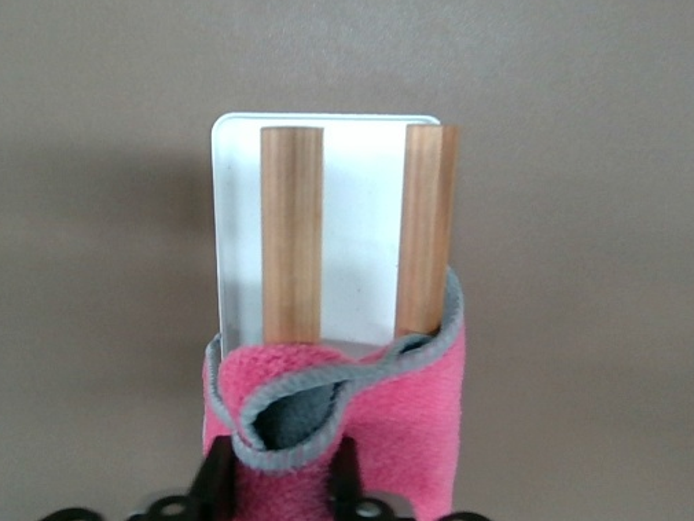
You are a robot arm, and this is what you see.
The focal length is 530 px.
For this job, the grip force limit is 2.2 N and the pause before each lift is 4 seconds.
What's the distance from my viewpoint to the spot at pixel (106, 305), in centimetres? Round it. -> 25 cm
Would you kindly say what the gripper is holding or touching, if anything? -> The gripper appears to be holding a fluffy pink cloth with a grey edge.
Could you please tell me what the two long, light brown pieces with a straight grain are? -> They are two rectangular pieces of wood.
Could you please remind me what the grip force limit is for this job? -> 2.2 N
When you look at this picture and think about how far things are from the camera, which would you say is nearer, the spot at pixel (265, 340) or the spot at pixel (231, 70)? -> The spot at pixel (265, 340)
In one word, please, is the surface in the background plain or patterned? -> Plain
